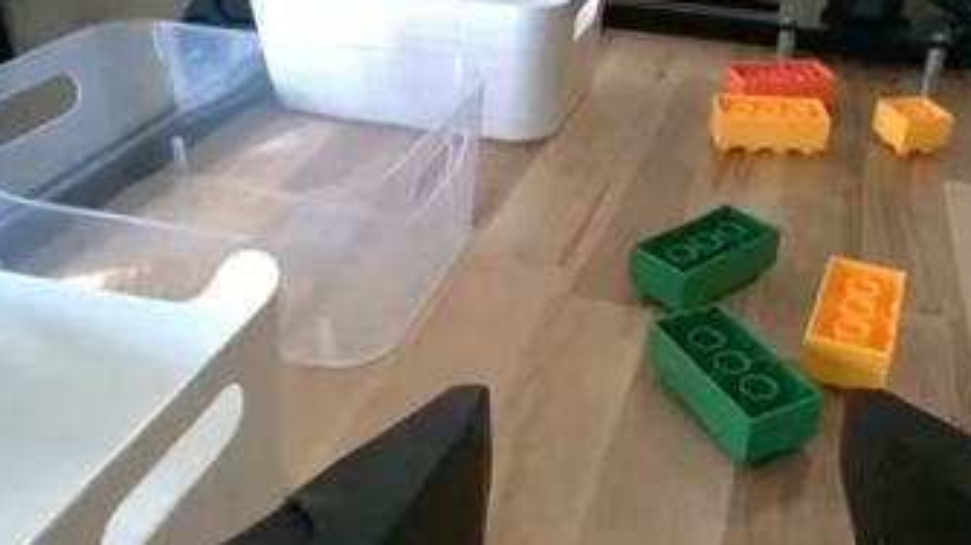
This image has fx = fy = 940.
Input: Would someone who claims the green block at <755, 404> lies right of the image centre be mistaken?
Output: no
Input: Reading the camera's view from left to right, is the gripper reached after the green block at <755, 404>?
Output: no
